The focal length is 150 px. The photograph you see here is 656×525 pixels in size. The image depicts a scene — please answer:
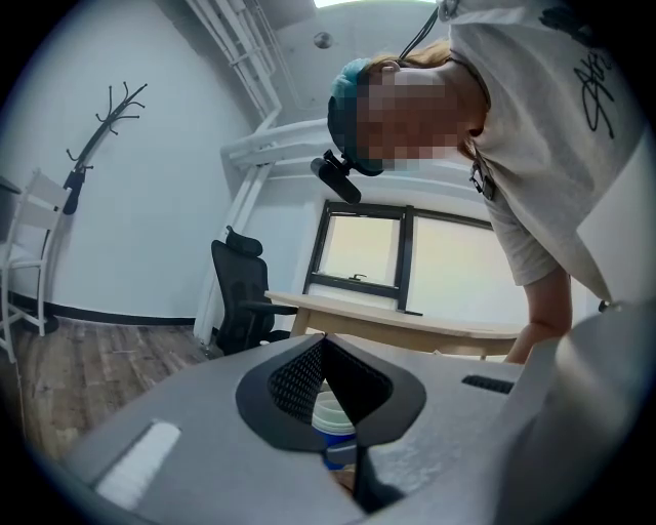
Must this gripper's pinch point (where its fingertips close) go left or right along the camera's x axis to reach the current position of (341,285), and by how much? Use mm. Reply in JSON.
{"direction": "right", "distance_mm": 154}

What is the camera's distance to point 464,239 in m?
1.29

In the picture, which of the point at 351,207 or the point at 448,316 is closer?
the point at 448,316

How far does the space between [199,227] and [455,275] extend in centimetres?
265.6

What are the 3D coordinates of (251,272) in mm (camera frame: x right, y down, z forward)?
(-516, 99, 1028)

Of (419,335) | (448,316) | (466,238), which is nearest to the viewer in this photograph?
(419,335)

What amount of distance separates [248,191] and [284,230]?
2.003 ft

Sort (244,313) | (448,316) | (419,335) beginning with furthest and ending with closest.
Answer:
(448,316) > (244,313) > (419,335)

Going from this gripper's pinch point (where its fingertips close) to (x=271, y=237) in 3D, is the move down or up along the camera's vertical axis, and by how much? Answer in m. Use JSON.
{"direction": "up", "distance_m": 0.261}

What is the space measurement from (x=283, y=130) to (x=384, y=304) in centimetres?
180.7

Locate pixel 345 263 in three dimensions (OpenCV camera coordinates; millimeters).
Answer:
(214, 49, 1574)

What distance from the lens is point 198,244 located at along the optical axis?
1.40 m

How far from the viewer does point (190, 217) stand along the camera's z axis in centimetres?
124.6

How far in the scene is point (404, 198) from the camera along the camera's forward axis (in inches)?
53.89

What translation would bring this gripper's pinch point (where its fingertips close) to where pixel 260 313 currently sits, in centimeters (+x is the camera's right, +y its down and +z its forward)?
(-23.7, 14.3, 40.2)

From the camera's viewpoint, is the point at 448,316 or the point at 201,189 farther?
the point at 201,189

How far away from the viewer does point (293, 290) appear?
1314mm

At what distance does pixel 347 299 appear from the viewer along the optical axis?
1.45m

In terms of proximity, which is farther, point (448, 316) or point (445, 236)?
point (445, 236)

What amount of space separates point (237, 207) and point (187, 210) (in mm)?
521

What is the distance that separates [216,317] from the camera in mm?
1346

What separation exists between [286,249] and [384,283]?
98.1 centimetres

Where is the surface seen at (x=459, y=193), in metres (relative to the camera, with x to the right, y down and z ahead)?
(1.243, -0.601, 1.102)

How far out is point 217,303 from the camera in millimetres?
1324

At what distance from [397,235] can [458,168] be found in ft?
2.89

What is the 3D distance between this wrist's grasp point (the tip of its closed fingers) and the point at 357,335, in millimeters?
388

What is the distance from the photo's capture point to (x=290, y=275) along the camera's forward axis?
1312 millimetres
